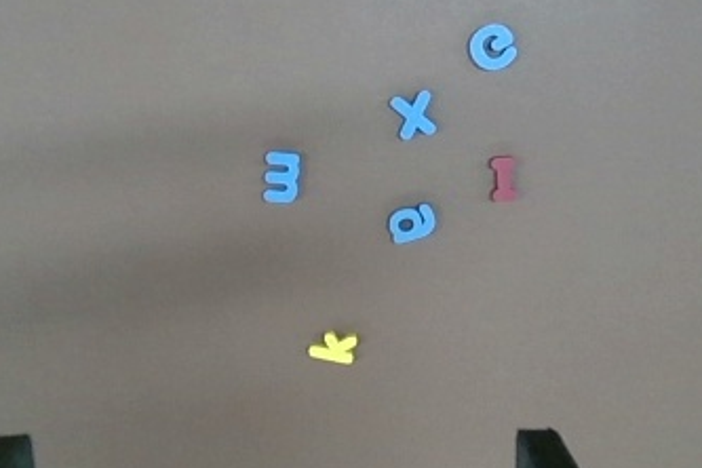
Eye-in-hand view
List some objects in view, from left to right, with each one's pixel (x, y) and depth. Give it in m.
1. blue letter: [283, 167]; 0.592 m
2. blue letter: [414, 112]; 0.580 m
3. blue letter: [416, 224]; 0.592 m
4. blue letter: [492, 47]; 0.571 m

